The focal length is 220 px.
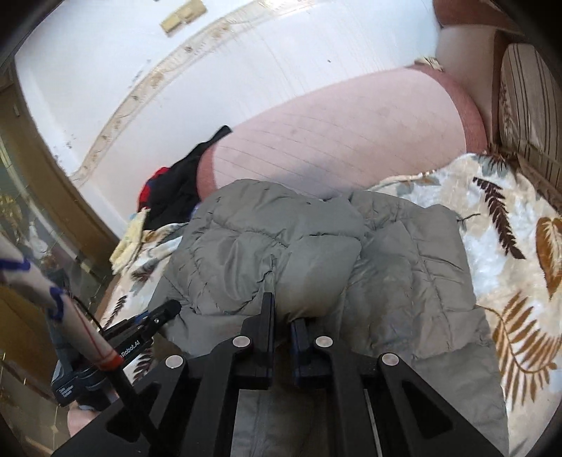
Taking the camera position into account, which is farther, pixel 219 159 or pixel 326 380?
pixel 219 159

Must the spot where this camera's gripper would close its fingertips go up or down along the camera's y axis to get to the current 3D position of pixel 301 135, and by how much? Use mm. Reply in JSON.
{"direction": "up", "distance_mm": 268}

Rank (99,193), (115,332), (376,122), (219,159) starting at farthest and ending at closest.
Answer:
(99,193), (219,159), (376,122), (115,332)

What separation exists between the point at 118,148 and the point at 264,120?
0.761 meters

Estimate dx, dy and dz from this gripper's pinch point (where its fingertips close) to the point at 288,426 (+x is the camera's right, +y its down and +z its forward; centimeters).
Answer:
(1.0, 15.6, 3.6)

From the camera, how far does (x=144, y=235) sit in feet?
2.335

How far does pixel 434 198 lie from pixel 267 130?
39.5 cm

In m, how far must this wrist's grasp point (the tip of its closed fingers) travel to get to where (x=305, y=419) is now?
0.152

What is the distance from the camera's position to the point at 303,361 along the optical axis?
72mm

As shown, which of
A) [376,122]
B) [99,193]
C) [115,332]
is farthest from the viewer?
[99,193]

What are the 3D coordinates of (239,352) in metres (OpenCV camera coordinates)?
(-0.014, 0.040, 0.071)

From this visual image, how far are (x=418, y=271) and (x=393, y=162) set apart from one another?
0.979 feet

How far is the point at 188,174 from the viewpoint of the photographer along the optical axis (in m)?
0.644

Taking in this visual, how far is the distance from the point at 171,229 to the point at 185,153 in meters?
0.336

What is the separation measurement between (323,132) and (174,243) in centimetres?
49.7

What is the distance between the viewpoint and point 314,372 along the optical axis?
0.218ft

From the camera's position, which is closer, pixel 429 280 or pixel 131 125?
pixel 429 280

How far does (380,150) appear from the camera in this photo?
1.260 ft

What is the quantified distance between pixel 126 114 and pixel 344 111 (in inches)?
33.40

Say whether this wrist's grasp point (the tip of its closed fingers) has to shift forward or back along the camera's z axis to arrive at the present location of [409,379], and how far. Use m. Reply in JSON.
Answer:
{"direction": "back", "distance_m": 0.079}

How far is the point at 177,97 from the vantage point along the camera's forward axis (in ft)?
1.928

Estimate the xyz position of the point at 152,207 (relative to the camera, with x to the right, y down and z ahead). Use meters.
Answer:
(-0.484, -0.138, 0.728)

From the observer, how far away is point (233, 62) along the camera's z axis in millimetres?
500

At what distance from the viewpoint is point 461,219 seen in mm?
255

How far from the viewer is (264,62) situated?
500mm

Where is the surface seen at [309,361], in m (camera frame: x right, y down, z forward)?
(0.012, 0.045, 0.072)

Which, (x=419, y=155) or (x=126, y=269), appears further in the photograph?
(x=126, y=269)
